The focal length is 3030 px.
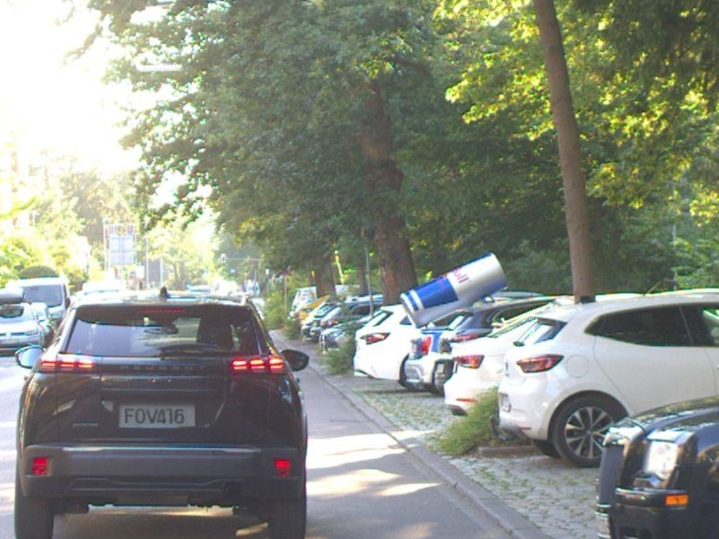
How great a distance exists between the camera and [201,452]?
56.5 ft

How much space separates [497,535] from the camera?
1898 cm

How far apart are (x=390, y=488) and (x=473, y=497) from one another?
1.56 metres

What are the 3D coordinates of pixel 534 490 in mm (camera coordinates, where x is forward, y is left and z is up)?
(22878, -1316, -1657)

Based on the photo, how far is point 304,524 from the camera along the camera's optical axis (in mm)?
17729

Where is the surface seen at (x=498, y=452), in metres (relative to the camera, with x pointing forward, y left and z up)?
(28.27, -1.29, -1.69)

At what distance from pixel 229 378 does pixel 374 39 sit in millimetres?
32810

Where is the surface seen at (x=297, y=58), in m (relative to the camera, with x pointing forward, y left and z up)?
(59.20, 1.22, 4.08)

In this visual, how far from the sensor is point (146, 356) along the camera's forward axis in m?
17.4

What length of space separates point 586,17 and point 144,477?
18109mm

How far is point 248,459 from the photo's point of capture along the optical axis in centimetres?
1729

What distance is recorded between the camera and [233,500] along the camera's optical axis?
59.6 feet

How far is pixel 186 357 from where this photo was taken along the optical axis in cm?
1731

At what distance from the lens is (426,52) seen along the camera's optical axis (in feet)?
199

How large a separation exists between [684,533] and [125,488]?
4.41 meters

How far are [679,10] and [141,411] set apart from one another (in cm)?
1267

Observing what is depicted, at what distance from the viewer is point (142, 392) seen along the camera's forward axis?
17.1 meters
